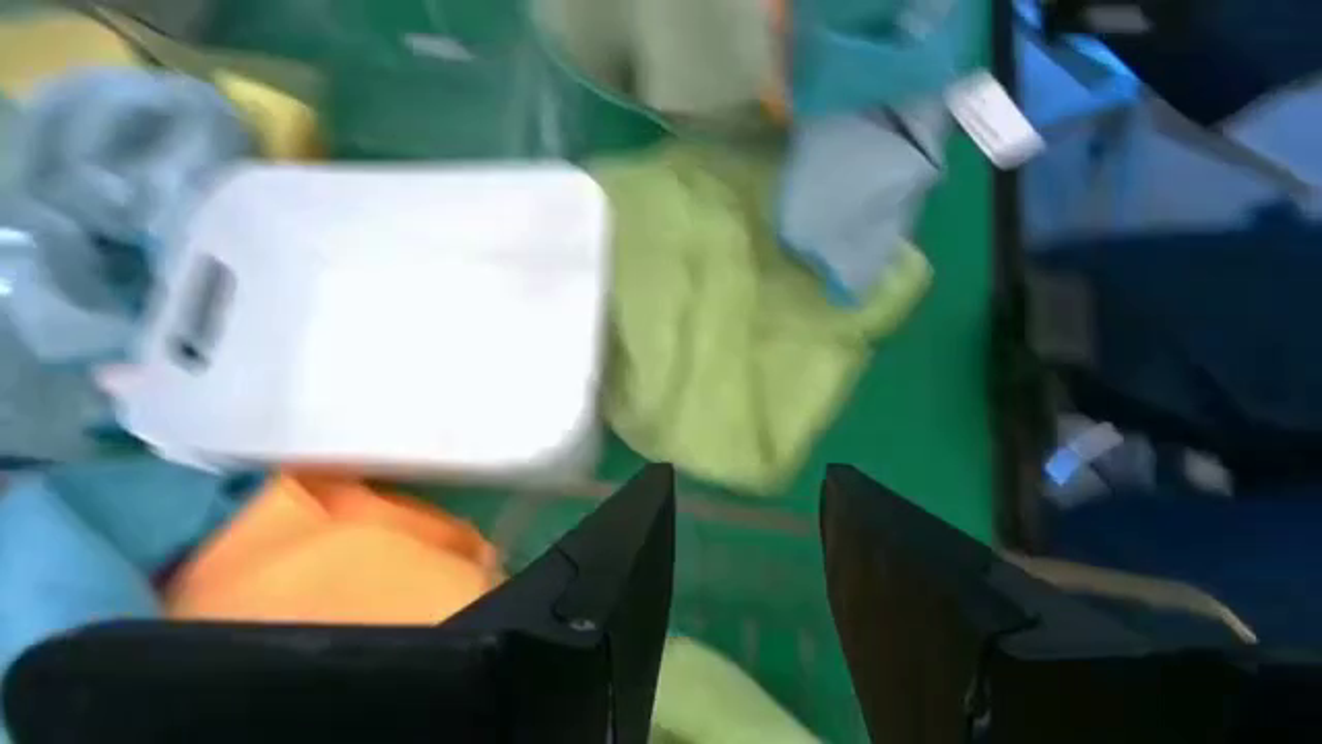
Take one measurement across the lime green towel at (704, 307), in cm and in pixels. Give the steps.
Actual span ~ 13.8 cm
Opposite edges: (617, 432), (768, 217)
Span in the image = sqrt((768 - 617)**2 + (432 - 217)**2) = 263 px
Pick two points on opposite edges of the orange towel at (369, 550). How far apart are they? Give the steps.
Actual span ~ 12.7 cm
Opposite edges: (204, 546), (493, 554)
Span in the image = sqrt((493 - 204)**2 + (554 - 546)**2) = 289 px
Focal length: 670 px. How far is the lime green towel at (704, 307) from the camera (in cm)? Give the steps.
Depth = focal length * actual span / span in the image = 670 * 13.8 / 263 = 35.2 cm
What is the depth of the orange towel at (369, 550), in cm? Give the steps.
Depth = focal length * actual span / span in the image = 670 * 12.7 / 289 = 29.4 cm
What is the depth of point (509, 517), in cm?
33.0
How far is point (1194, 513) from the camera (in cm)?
46.3
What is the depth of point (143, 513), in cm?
30.1
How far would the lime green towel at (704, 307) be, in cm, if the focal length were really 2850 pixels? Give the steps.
Depth = focal length * actual span / span in the image = 2850 * 13.8 / 263 = 149.5 cm
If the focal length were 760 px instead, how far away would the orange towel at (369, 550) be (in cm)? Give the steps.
Depth = focal length * actual span / span in the image = 760 * 12.7 / 289 = 33.4 cm
